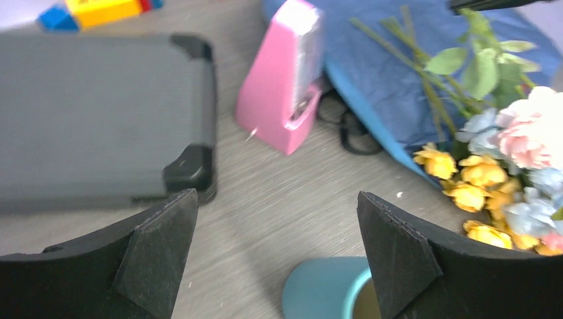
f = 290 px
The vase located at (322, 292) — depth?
21.8 centimetres.
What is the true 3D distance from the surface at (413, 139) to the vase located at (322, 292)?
33.5 centimetres.
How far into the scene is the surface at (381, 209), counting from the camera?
11.4 centimetres.
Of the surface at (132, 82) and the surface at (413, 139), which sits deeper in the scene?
The surface at (413, 139).
